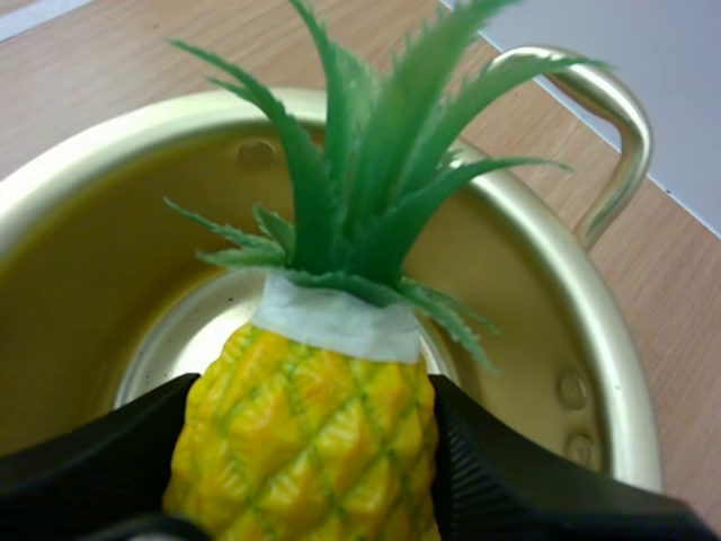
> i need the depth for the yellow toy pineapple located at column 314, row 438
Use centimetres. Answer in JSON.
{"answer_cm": 7.5}
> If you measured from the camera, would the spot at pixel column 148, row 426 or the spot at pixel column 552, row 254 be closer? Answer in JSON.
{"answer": "spot at pixel column 148, row 426"}
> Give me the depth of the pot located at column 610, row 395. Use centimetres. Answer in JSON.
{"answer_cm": 9.9}
